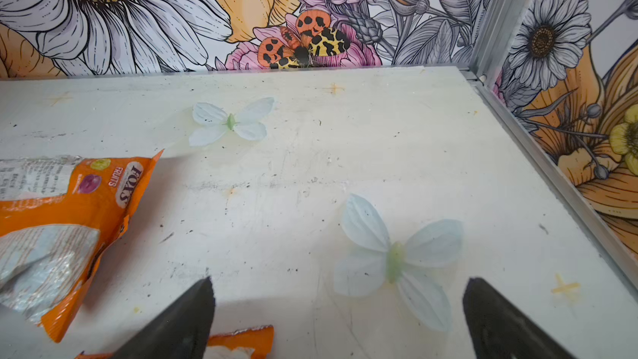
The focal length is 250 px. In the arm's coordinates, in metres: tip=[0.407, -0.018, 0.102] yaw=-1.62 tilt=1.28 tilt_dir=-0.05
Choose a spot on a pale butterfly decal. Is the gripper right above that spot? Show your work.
Pale butterfly decal: at (383, 261)
Spot straight below the gripper: (338, 351)
Gap right in the image: about 0.036 m
Gap up in the image: about 0.053 m
Image right, in the arm's axes = (cos(yaw), sin(yaw)) = (cos(-1.62), sin(-1.62)) = (-0.049, -0.999)
Image up, in the arm's axes = (-sin(yaw), cos(yaw)) = (0.999, -0.049)
Move = gap right * image right + gap up * image up = 0.036 * (-0.049, -0.999) + 0.053 * (0.999, -0.049) = (0.051, -0.039) m
New position = tip + move = (0.407, -0.018) + (0.051, -0.039) = (0.458, -0.057) m
Distance to move = sqrt(0.051^2 + (-0.039)^2) = 0.064 m
Lined up (within 0.02 m)? 0.064 >= 0.02, so no
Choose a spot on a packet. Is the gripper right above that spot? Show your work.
Packet: at (59, 205)
Spot straight below the gripper: (338, 351)
Gap right in the image: about -0.195 m
Gap up in the image: about 0.073 m
Image right, in the arm's axes = (cos(yaw), sin(yaw)) = (cos(-1.62), sin(-1.62)) = (-0.049, -0.999)
Image up, in the arm's axes = (-sin(yaw), cos(yaw)) = (0.999, -0.049)
Move = gap right * image right + gap up * image up = -0.195 * (-0.049, -0.999) + 0.073 * (0.999, -0.049) = (0.082, 0.191) m
New position = tip + move = (0.407, -0.018) + (0.082, 0.191) = (0.489, 0.173) m
Distance to move = sqrt(0.082^2 + 0.191^2) = 0.208 m
Lined up (within 0.02 m)? 0.208 >= 0.02, so no
